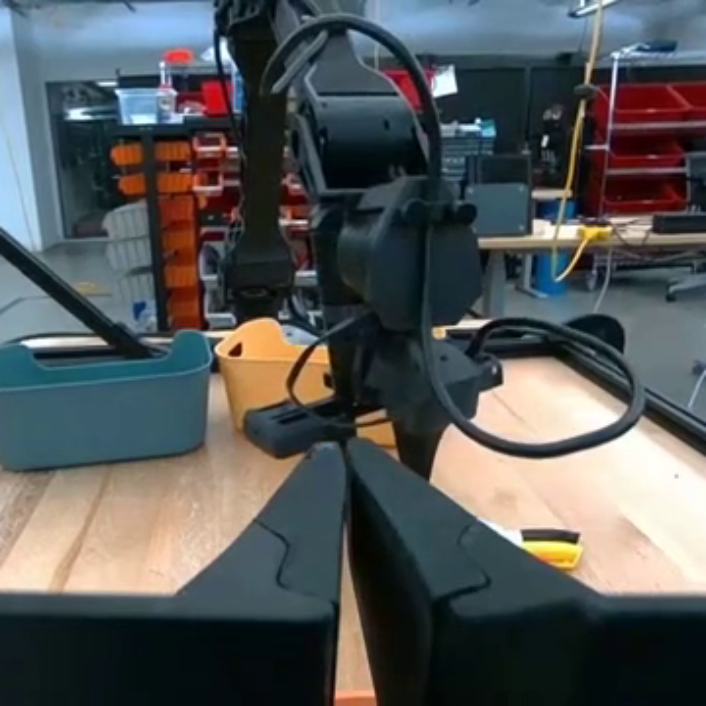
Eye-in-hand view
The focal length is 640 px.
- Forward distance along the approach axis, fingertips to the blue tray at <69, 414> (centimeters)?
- About 37.0 centimeters, forward only.
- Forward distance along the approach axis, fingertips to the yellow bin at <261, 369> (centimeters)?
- About 39.6 centimeters, forward only.
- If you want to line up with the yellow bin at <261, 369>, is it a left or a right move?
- Left, no doubt.
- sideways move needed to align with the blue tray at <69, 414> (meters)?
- Something like 0.180 meters left.
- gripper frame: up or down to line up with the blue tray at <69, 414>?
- To aim directly at the blue tray at <69, 414>, the end effector must shift, in its own frame, down.
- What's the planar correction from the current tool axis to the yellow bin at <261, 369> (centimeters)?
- The gripper should go 2.3 centimeters left and 14.2 centimeters down.
